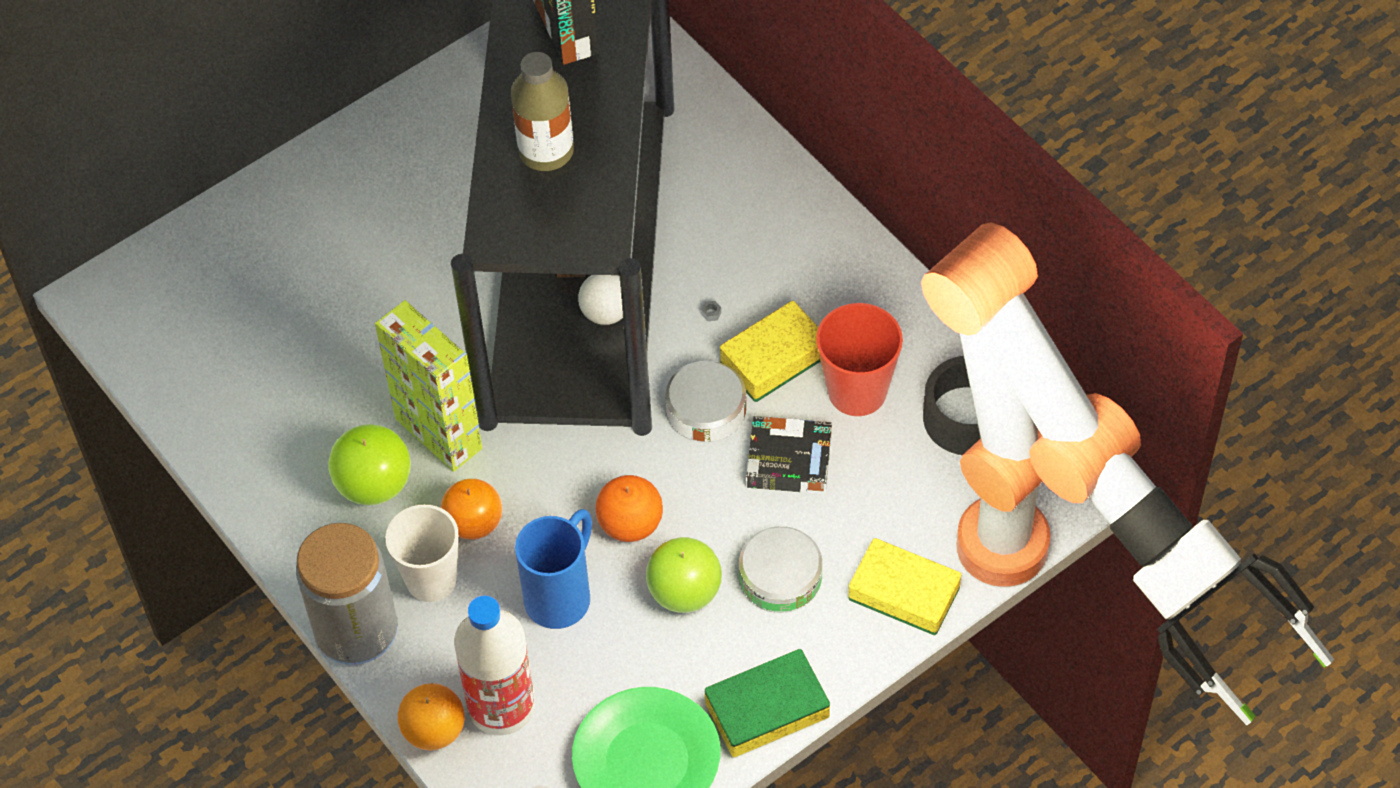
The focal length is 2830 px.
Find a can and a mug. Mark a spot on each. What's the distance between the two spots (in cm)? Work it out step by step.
Can: pixel (780, 569), depth ≈ 285.6 cm
Mug: pixel (555, 569), depth ≈ 289.4 cm
Gap in the image plane ≈ 22.9 cm
Depth gap = 289.4 − 285.6 = 3.8 cm
Straight-line distance = √(gap in the image plane² + depth gap²) = √(22.9² + 3.8²) = 23.2 cm
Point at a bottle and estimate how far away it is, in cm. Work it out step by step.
Pixel: (542, 114)
Opposite edges: (513, 114), (569, 108)
Span in the image = √((569 − 513)² + (114 − 108)²) = 56 px
True span ≈ 5.5 cm
Depth = focal length × true span / span in the image = 2830 × 5.5 / 56 = 277.9 cm
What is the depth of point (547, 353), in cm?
302.9
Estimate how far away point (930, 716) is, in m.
3.709
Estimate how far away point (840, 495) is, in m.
2.942
